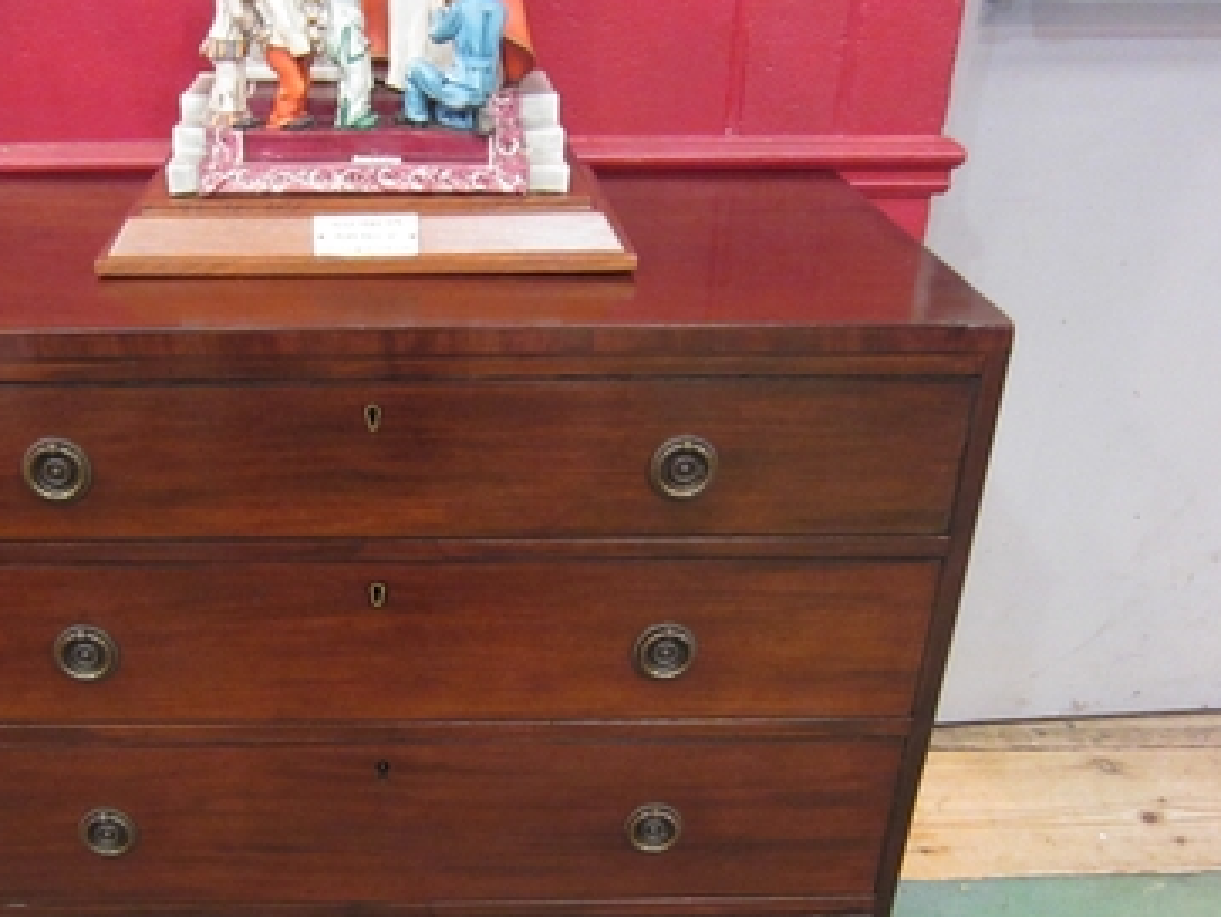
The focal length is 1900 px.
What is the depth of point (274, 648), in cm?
149.5
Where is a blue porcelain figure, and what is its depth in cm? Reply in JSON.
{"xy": [463, 72], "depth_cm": 152.2}
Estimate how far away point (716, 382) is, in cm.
138.3
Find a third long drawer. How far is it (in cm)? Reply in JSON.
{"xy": [386, 820], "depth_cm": 158.4}
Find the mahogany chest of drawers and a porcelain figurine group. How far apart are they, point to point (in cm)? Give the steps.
Mahogany chest of drawers: at (386, 648), depth ≈ 149.5 cm
Porcelain figurine group: at (355, 48), depth ≈ 151.7 cm
Offset across the image ≈ 48.0 cm
Depth offset = 151.7 - 149.5 = 2.2 cm
Total distance = sqrt(offset across the image^2 + depth offset^2) = sqrt(48.0^2 + 2.2^2) = 48.1 cm
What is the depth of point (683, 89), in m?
1.736
